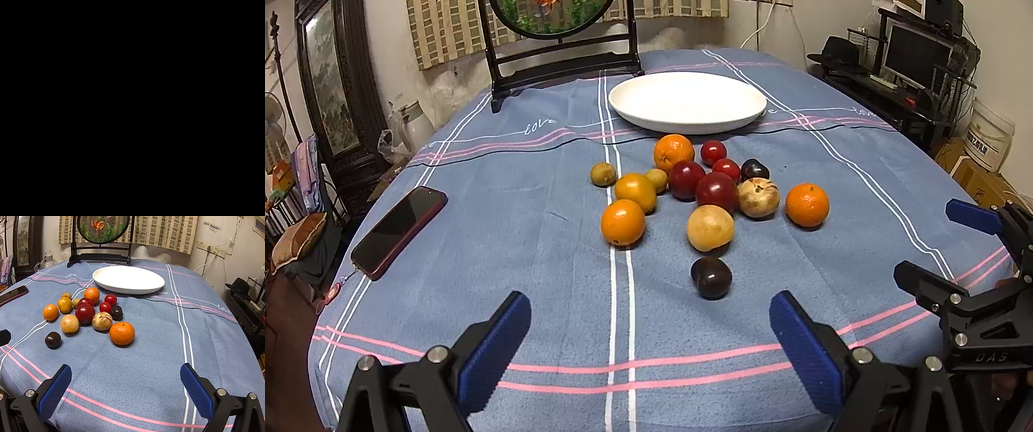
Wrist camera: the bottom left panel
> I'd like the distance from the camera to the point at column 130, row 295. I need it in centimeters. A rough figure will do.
38 cm
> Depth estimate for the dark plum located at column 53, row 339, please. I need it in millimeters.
194 mm
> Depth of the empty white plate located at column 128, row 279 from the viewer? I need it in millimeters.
480 mm
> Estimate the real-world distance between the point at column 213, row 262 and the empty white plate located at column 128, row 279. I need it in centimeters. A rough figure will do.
113 cm
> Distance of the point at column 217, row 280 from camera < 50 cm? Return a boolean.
false
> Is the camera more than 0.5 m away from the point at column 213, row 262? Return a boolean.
true
